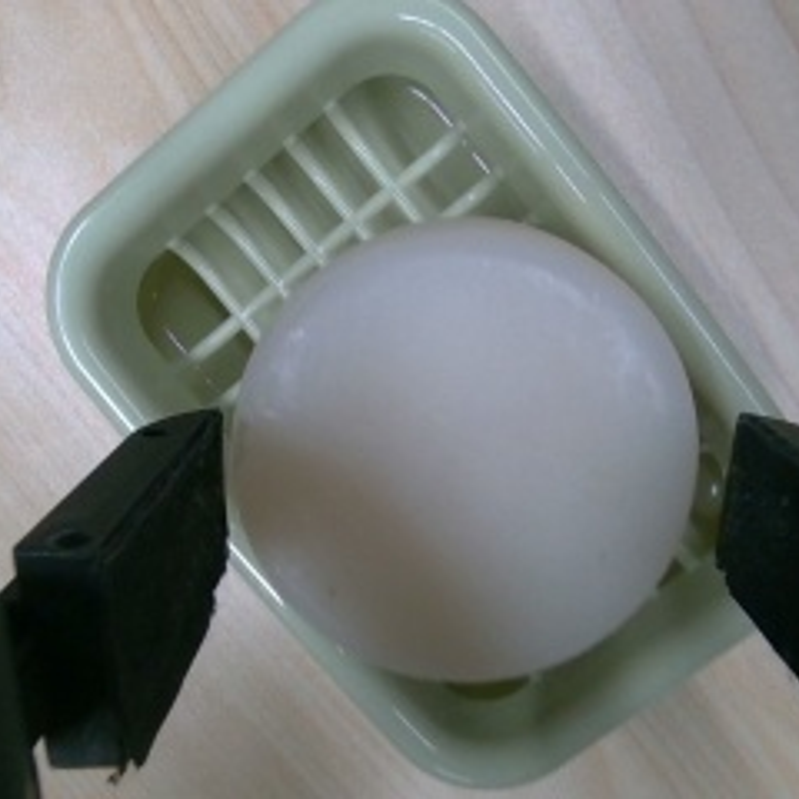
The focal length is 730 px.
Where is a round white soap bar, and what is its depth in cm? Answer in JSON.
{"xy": [464, 457], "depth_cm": 9.4}
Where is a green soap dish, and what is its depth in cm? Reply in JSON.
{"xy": [381, 124], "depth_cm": 12.9}
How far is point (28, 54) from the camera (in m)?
0.139
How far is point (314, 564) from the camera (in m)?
0.099
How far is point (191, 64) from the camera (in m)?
0.138
